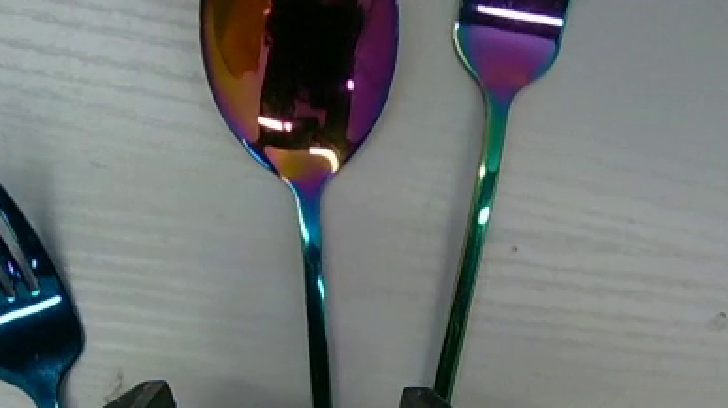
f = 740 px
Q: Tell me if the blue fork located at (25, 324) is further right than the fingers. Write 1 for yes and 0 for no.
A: 0
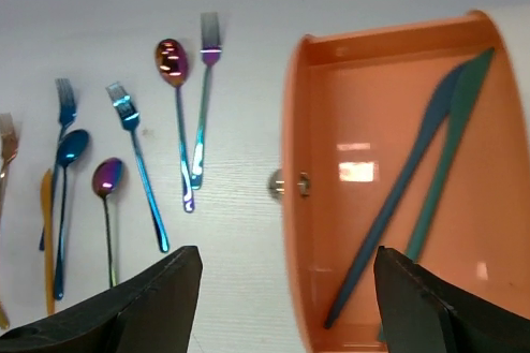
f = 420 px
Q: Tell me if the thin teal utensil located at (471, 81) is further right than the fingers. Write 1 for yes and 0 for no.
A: 1
